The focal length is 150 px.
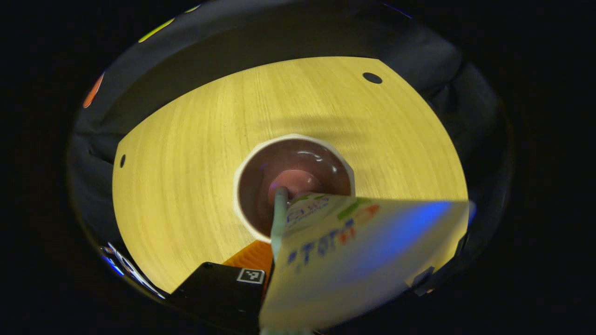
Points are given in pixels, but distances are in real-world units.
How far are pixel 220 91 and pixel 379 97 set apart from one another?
1.145 feet

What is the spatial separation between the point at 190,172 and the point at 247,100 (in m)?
0.184

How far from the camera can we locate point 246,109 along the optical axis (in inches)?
9.43

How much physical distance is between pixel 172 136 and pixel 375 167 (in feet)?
1.332

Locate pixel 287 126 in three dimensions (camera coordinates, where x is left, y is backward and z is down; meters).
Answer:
(0.015, -0.227, -0.080)

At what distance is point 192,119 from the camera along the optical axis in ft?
0.798

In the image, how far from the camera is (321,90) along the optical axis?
0.806ft

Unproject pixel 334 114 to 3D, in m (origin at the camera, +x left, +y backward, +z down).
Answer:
(-0.064, -0.231, -0.108)

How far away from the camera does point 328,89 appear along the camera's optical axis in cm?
24.7

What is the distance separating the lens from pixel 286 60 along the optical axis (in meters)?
0.276

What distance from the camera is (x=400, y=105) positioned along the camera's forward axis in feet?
0.799

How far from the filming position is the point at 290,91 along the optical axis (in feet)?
0.804

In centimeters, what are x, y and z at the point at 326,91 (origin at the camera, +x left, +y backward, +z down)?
(-5.8, -24.5, -17.3)

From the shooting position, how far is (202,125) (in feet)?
0.779

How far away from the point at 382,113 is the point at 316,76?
0.532ft

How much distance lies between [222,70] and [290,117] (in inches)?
10.03

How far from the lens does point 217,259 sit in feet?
0.579

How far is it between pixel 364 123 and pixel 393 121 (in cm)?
7.3
